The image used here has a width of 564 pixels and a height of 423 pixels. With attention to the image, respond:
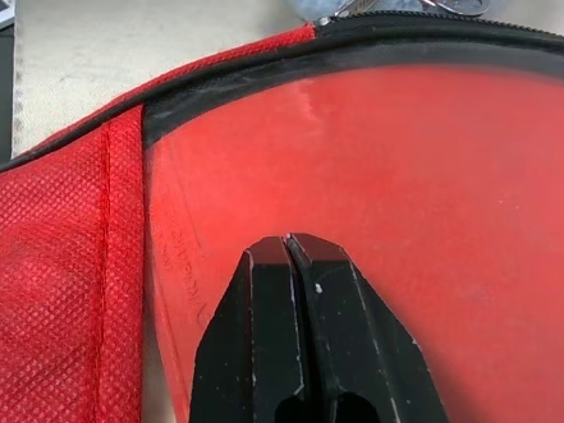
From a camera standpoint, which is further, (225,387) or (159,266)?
(159,266)

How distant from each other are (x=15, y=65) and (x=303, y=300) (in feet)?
0.507

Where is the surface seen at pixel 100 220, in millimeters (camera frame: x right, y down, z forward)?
(-41, 2, 110)

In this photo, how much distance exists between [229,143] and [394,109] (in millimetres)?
44

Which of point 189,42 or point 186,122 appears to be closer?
point 186,122

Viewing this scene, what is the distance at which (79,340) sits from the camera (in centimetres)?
9.3

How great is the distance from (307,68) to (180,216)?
0.055 metres

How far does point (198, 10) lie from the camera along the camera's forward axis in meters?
0.191

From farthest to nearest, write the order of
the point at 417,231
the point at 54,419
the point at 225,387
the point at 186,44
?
1. the point at 186,44
2. the point at 417,231
3. the point at 54,419
4. the point at 225,387

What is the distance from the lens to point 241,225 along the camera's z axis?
11.3cm

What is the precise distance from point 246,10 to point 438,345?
0.143 m

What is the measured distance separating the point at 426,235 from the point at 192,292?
0.052 meters

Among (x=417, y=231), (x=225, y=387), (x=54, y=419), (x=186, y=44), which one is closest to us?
(x=225, y=387)

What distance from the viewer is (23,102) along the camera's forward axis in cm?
16.2

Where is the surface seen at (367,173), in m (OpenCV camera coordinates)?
(0.020, -0.009, 0.122)

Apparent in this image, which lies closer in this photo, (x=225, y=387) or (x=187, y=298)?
(x=225, y=387)

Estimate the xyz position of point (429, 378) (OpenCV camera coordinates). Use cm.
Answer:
(1.9, 2.2, 6.7)

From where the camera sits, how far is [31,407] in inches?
3.40

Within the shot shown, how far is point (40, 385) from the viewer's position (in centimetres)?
8.8

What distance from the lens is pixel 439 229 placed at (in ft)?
0.372

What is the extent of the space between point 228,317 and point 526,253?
7.1 cm

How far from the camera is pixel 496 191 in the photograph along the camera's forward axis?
4.71 inches

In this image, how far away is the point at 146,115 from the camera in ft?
0.433
